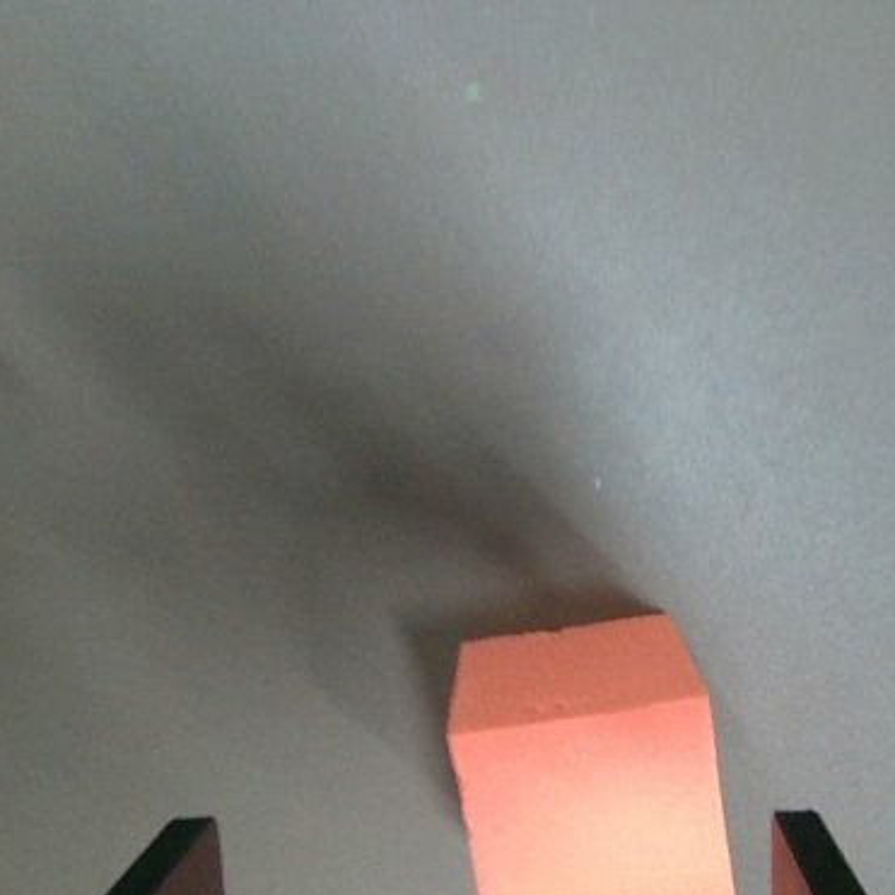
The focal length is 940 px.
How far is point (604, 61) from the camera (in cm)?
23.4
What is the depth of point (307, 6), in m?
0.230
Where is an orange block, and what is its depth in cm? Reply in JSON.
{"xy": [580, 729], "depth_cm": 20.1}
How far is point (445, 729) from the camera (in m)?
0.263
